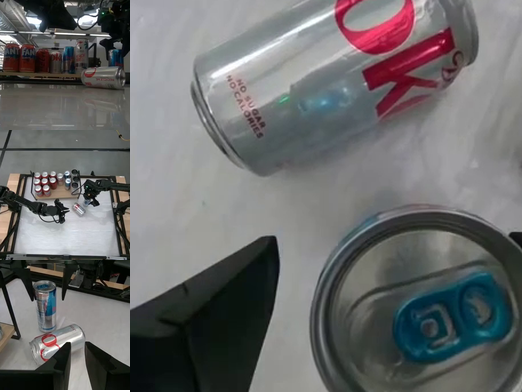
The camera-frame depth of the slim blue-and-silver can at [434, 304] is 7.8 centimetres.
